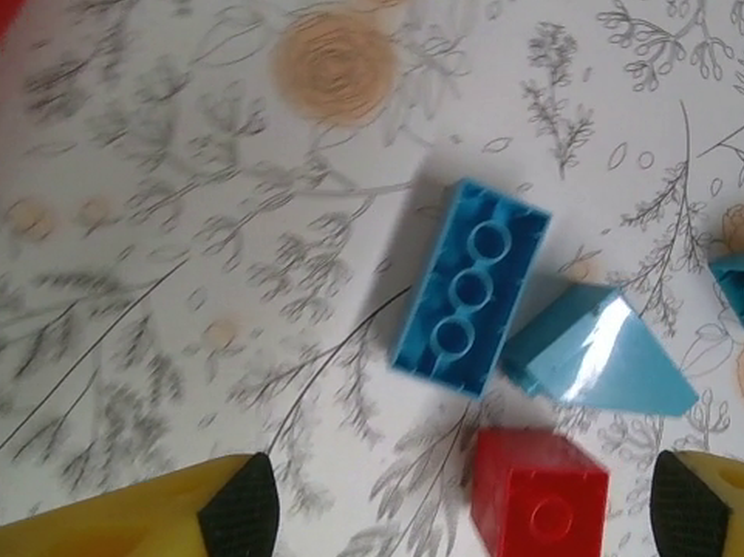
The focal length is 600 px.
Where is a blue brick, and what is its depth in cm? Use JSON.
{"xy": [470, 287], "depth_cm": 19.2}
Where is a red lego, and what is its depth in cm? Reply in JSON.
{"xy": [537, 500], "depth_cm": 17.5}
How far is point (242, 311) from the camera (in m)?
0.198
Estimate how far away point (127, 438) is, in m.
0.192
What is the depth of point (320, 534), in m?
0.204
